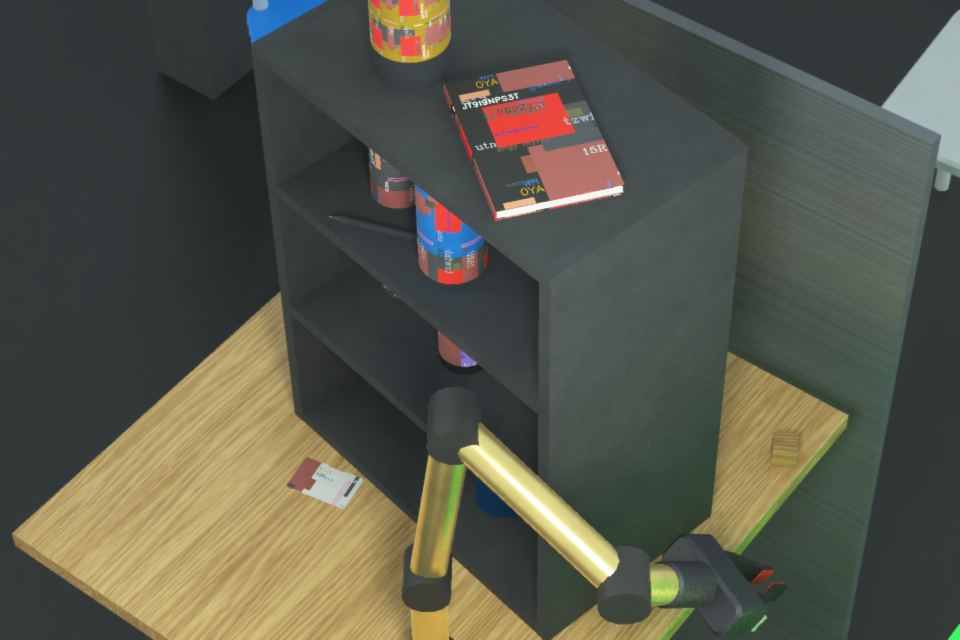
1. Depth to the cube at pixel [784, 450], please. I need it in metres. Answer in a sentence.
The scene depth at the cube at pixel [784, 450] is 2.88 metres.
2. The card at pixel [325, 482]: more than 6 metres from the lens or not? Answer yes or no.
No
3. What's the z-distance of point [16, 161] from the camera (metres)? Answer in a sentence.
The scene depth at point [16, 161] is 4.63 metres.
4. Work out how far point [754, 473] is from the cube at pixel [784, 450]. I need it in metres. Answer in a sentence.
The distance of point [754, 473] from the cube at pixel [784, 450] is about 0.05 metres.
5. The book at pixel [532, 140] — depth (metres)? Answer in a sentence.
The distance from the camera to the book at pixel [532, 140] comes out to 2.37 metres.
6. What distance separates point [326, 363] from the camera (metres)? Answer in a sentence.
In this image, the depth of point [326, 363] is roughly 2.93 metres.
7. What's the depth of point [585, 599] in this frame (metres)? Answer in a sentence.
The scene depth at point [585, 599] is 2.74 metres.
